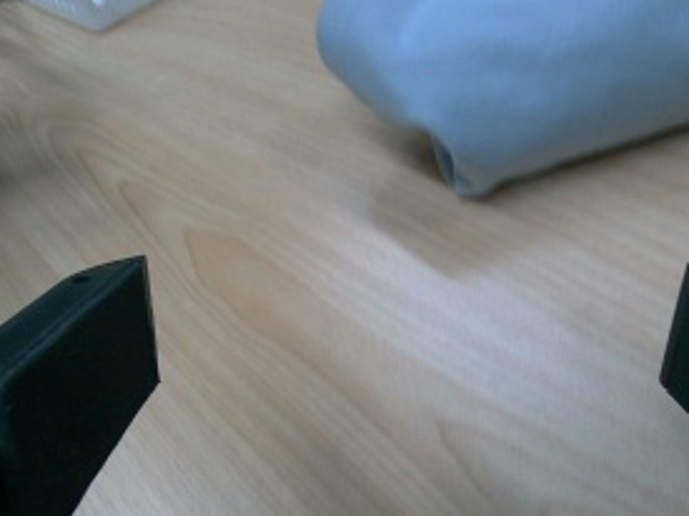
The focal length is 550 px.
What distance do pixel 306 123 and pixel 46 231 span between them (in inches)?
4.98

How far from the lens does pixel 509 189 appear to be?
19.5 cm

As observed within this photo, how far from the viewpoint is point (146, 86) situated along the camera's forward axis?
0.315 metres

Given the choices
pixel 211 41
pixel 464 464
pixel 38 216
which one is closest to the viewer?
pixel 464 464

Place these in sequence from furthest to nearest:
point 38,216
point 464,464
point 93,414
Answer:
point 38,216
point 464,464
point 93,414

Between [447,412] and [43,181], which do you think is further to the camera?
[43,181]

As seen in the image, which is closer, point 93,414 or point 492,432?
point 93,414

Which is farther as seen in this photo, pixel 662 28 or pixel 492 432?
pixel 662 28

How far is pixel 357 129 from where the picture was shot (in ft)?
0.787

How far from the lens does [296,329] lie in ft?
0.578

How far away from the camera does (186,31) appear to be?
0.354 m

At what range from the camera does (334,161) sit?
9.00 inches

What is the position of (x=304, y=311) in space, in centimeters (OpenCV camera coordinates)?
(-1.3, 1.8, 18.1)

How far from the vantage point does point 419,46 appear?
169mm

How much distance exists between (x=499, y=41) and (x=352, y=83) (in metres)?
0.052

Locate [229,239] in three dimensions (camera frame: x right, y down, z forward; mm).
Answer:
(-45, -7, 213)

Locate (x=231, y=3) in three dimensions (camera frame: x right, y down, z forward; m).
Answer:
(-0.076, -0.172, 0.368)

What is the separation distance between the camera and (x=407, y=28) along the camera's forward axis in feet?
0.570

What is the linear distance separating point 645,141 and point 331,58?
11.7 cm

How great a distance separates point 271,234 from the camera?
20.8 cm

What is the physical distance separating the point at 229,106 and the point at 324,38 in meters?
0.103

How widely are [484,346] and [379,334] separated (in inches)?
1.25

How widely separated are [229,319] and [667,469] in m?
0.133
